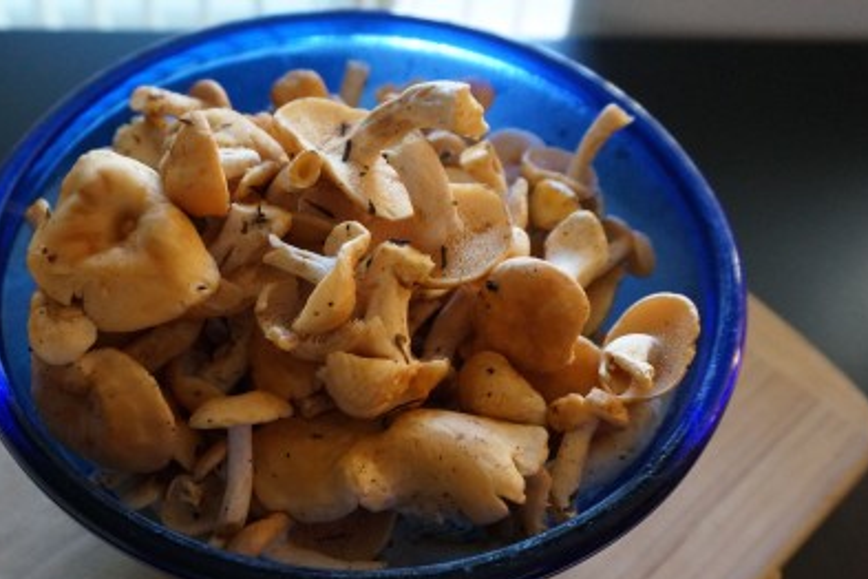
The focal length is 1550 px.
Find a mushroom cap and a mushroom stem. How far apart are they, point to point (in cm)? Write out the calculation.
Mushroom cap: at (447, 465), depth ≈ 46.3 cm
Mushroom stem: at (416, 118), depth ≈ 47.9 cm
Gap across the image ≈ 10.7 cm
Depth gap = 47.9 - 46.3 = 1.6 cm
Distance = √(gap across the image² + depth gap²) = √(10.7² + 1.6²) = 10.8 cm
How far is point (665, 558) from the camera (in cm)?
59.5
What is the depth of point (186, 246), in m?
0.460
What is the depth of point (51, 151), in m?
0.587
